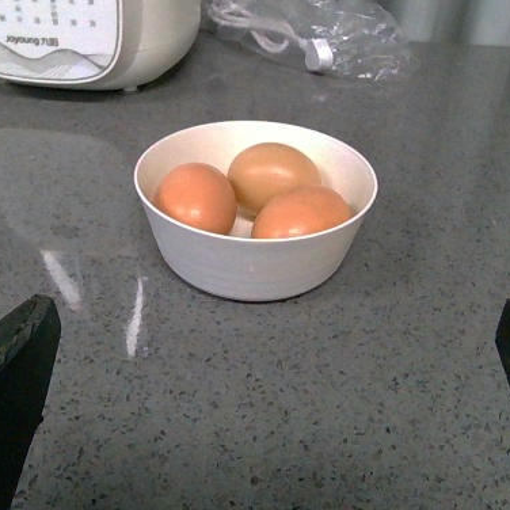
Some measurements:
The z-distance from the camera to the white bowl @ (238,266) is 23 cm.
To grasp the smooth orange-brown egg @ (267,170), the jaws have to slide right.
Along where the gripper points, the separation between its tips and the smooth orange-brown egg @ (267,170) is 17 cm.
